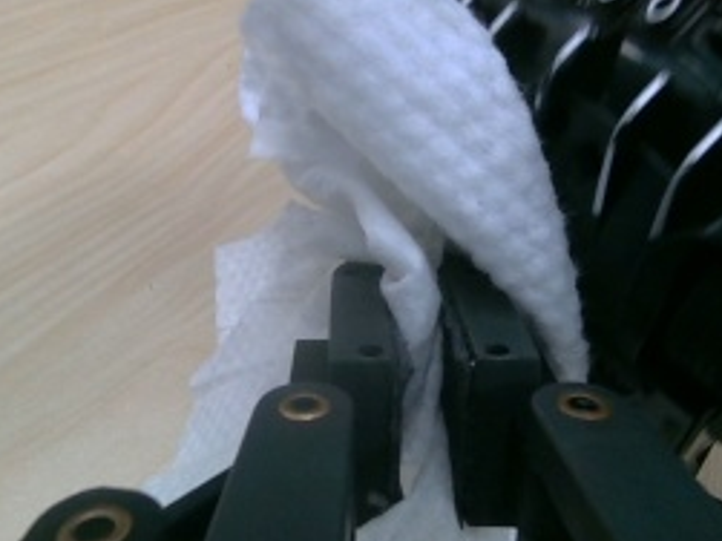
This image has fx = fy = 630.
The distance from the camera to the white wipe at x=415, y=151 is 3.6 inches.
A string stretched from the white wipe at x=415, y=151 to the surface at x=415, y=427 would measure 1.6 inches.
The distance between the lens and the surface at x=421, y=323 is 3.6 inches.
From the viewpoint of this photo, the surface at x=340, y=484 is 2.3 inches away.
